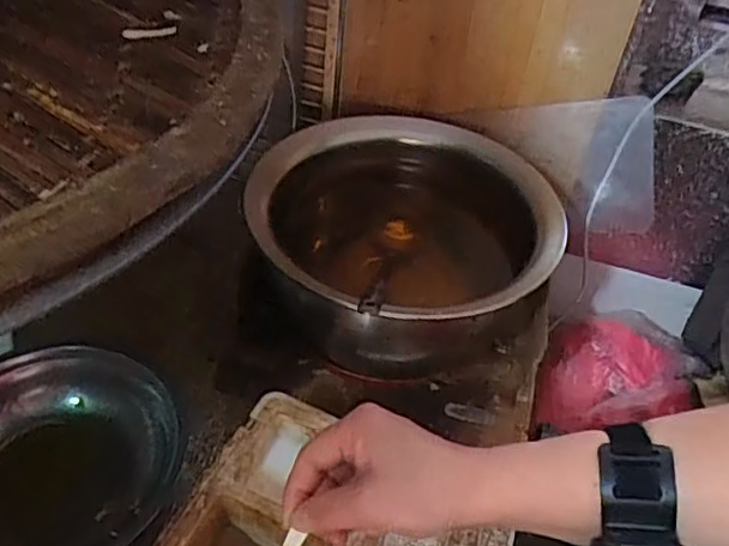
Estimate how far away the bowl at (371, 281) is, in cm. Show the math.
Edge pixels: (245, 221), (567, 221)
Physical size ≈ 29.2 cm
Apparent size = 567 - 245 = 322 px
Focal length ≈ 680 px
Distance = focal length · physical size / apparent size = 680 · 29.2 / 322 = 61.7 cm
